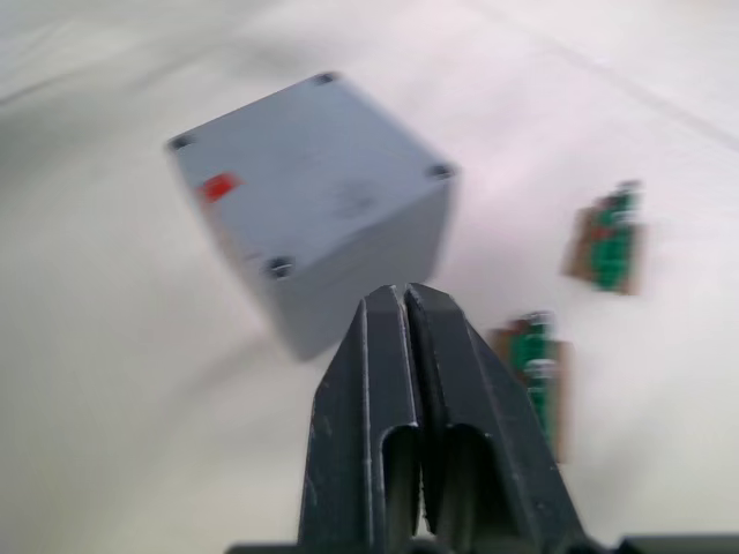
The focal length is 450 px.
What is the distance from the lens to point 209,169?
0.458 ft

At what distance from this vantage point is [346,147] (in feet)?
0.473

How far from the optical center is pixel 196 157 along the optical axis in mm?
143

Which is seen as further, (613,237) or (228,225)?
(613,237)

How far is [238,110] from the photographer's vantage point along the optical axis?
0.155 meters

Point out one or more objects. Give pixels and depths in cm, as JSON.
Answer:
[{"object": "lid", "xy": [306, 162], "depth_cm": 14.0}]

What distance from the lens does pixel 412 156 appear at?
14.2cm

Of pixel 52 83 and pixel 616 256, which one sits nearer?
pixel 616 256

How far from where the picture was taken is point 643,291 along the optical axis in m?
0.185

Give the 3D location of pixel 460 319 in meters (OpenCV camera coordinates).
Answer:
(0.015, 0.008, 0.078)

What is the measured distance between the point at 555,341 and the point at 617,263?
4.5 cm

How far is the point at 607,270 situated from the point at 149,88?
0.265 metres

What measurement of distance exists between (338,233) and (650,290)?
13.9 centimetres

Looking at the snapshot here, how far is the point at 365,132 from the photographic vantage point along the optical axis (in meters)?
0.149

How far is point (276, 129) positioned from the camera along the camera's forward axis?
14.9cm

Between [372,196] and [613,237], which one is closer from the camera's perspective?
[372,196]

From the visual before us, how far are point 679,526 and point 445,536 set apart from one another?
11.7cm

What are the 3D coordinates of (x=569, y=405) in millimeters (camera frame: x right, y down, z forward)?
(69, 46, 156)
